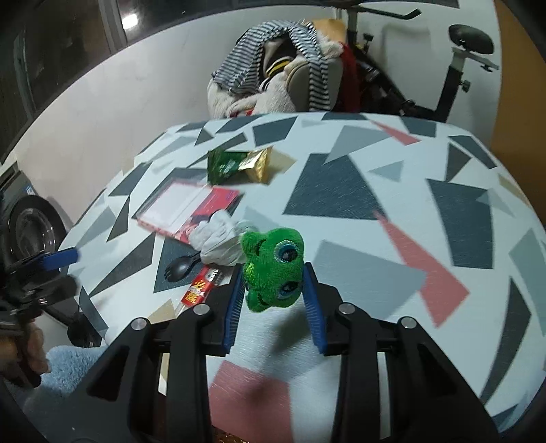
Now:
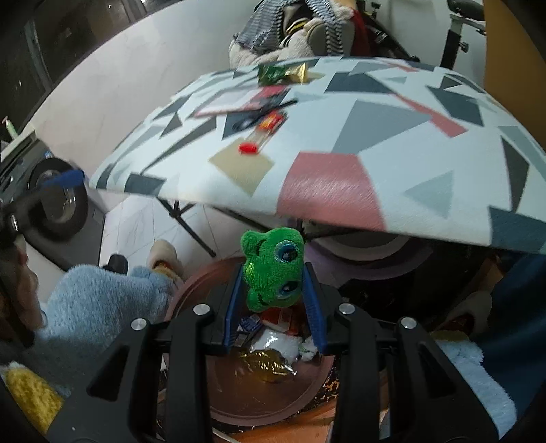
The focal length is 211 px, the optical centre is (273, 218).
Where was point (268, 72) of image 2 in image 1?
[220, 162]
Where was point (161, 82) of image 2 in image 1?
[137, 123]
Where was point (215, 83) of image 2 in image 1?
[177, 148]
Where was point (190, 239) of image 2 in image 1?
hidden
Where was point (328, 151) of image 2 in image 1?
[255, 368]
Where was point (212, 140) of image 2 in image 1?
[144, 287]
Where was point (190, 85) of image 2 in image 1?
[156, 141]
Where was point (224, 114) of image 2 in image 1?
[162, 236]
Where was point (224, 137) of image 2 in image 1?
[156, 288]
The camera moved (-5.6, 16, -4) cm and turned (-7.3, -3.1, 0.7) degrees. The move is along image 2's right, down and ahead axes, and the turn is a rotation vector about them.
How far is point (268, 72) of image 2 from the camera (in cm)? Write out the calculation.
Match in image 1: (220, 162)
Lens distortion: too large to triangulate
Depth ≈ 33.3 cm
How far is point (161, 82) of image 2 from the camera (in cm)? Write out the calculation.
Match in image 1: (137, 123)
Lens distortion: too large to triangulate
Depth ≈ 88.8 cm
